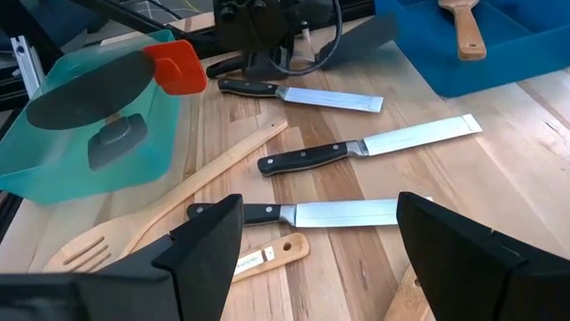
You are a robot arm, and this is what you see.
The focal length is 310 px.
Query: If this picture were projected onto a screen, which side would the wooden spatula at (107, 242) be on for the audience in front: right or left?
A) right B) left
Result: B
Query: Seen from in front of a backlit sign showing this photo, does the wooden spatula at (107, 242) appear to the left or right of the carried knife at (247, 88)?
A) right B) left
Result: B
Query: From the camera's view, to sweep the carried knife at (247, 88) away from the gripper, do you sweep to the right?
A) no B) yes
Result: A
